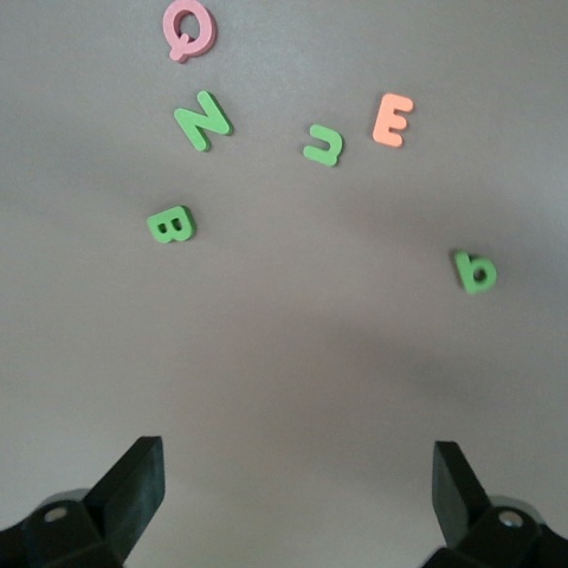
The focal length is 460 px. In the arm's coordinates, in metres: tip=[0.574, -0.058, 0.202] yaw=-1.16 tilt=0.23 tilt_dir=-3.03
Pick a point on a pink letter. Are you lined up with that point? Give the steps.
Pink letter: pixel (186, 47)
Going straight down, the gripper lands at: (332, 286)
Gap right in the picture ≈ -0.095 m
Gap up in the picture ≈ 0.171 m
Picture right, in the arm's axes = (cos(yaw), sin(yaw)) = (cos(-1.16), sin(-1.16)) = (0.399, -0.917)
Picture up, in the arm's axes = (-sin(yaw), cos(yaw)) = (0.917, 0.399)
Move = gap right × picture right + gap up × picture up = -0.095 × (0.399, -0.917) + 0.171 × (0.917, 0.399) = (0.119, 0.155) m
Goal = tip + move = (0.574, -0.058) + (0.119, 0.155) = (0.693, 0.097) m
Distance to move = √(0.119² + 0.155²) = 0.195 m
Lined up (within 0.02 m)? 0.195 ≥ 0.02, so no
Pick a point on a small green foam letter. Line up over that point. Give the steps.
Small green foam letter: pixel (170, 225)
Going straight down, the gripper lands at: (332, 286)
Gap right in the picture ≈ -0.122 m
Gap up in the picture ≈ 0.050 m
Picture right, in the arm's axes = (cos(yaw), sin(yaw)) = (cos(-1.16), sin(-1.16)) = (0.399, -0.917)
Picture up, in the arm's axes = (-sin(yaw), cos(yaw)) = (0.917, 0.399)
Move = gap right × picture right + gap up × picture up = -0.122 × (0.399, -0.917) + 0.050 × (0.917, 0.399) = (-0.003, 0.132) m
Goal = tip + move = (0.574, -0.058) + (-0.003, 0.132) = (0.571, 0.074) m
Distance to move = √((-0.003)² + 0.132²) = 0.132 m
Lined up before the move (within 0.02 m)? 0.132 ≥ 0.02, so no
